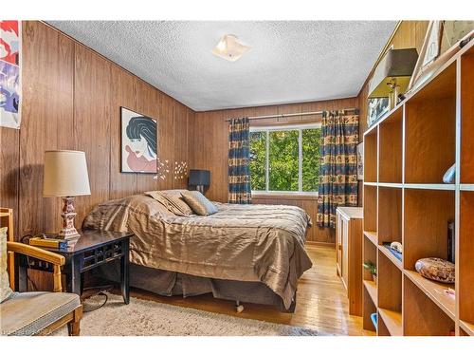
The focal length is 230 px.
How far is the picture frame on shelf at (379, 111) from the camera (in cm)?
276.8
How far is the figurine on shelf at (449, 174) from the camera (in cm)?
75.4
